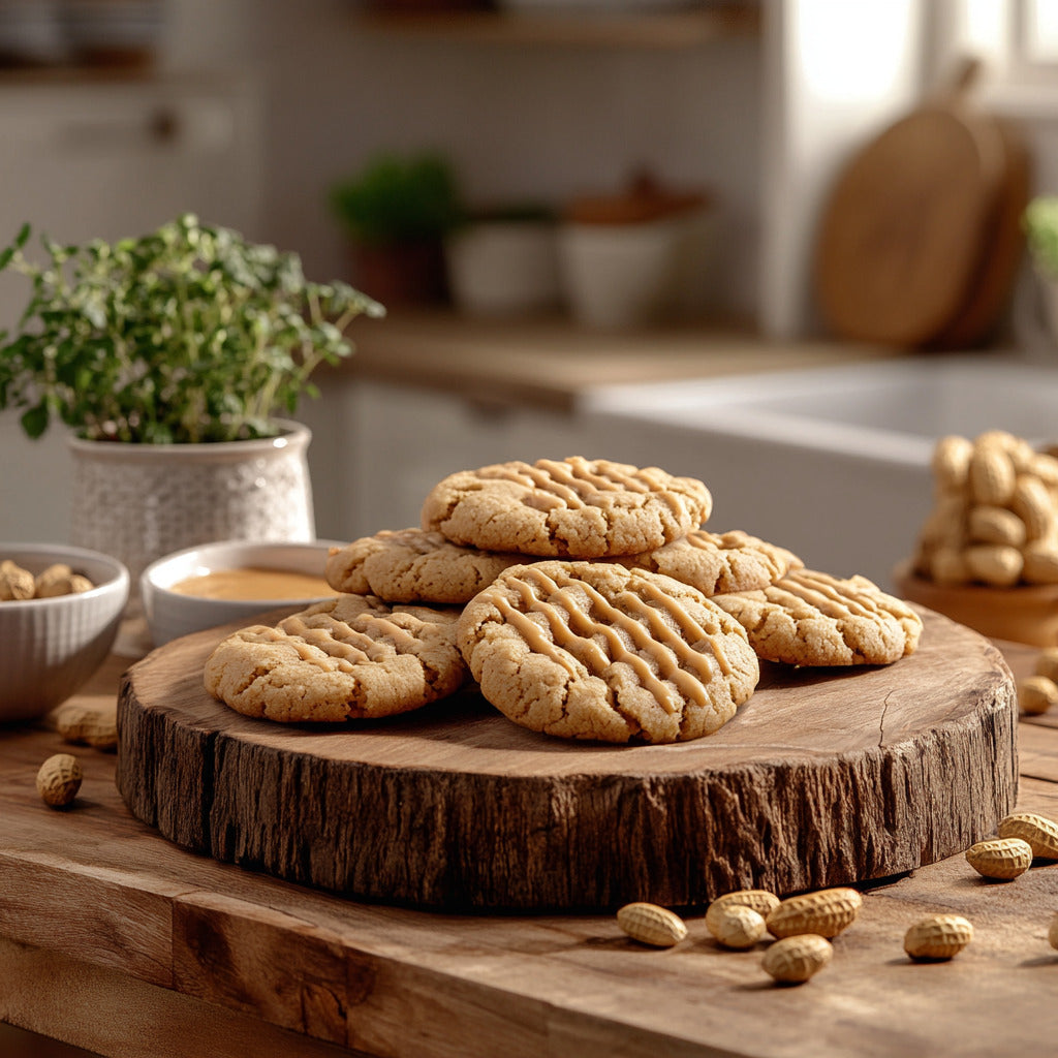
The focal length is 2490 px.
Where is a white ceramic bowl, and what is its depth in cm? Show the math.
Location: (214, 559)
Endpoints: (144, 608), (347, 541)
Size in pixels = sqrt((347 - 144)^2 + (608 - 541)^2) = 214 px
True size: about 7.0 cm
Depth = focal length * true size / size in pixels = 2490 * 7.0 / 214 = 81.4 cm
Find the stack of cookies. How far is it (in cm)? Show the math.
Location: (560, 610)
Endpoints: (211, 657), (904, 604)
Size in pixels = sqrt((904 - 211)^2 + (657 - 604)^2) = 695 px
True size: about 19.5 cm
Depth = focal length * true size / size in pixels = 2490 * 19.5 / 695 = 69.9 cm
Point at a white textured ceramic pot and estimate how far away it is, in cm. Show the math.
Location: (190, 494)
Endpoints: (74, 507), (309, 481)
Size in pixels = sqrt((309 - 74)^2 + (507 - 481)^2) = 236 px
True size: about 8.3 cm
Depth = focal length * true size / size in pixels = 2490 * 8.3 / 236 = 87.6 cm
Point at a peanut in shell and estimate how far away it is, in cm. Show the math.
Location: (816, 913)
Endpoints: (767, 924), (863, 902)
Size in pixels = sqrt((863 - 767)^2 + (924 - 902)^2) = 98 px
True size: about 2.4 cm
Depth = focal length * true size / size in pixels = 2490 * 2.4 / 98 = 61.0 cm
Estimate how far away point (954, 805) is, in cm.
67.7
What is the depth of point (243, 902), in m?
0.638
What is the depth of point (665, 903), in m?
0.642
